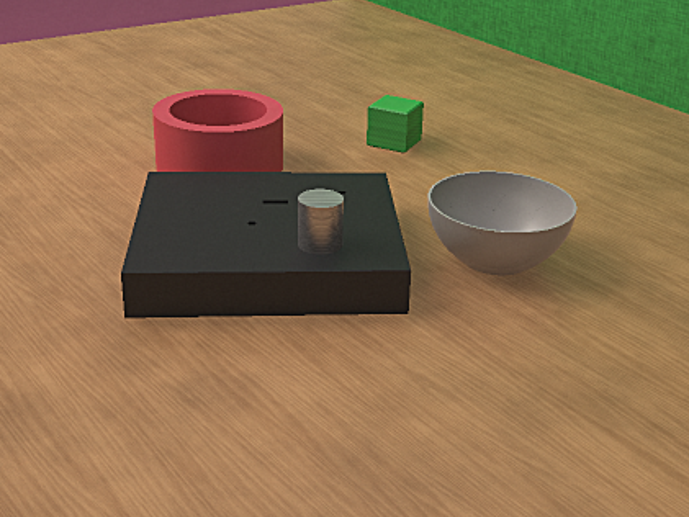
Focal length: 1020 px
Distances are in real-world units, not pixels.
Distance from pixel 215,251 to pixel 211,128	0.17 meters
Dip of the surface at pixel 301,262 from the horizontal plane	1 deg
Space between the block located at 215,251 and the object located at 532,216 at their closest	0.02 meters
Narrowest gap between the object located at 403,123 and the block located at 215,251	0.12 meters
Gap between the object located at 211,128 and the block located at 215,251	0.04 meters
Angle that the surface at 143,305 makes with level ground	90 deg
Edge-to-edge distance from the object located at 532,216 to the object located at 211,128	0.16 meters
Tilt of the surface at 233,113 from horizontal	90 deg
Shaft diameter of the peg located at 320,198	0.03 meters
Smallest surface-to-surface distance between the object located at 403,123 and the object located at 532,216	0.15 meters
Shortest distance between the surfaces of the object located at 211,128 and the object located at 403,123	0.08 meters
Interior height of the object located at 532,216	0.04 meters
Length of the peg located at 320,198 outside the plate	0.03 meters
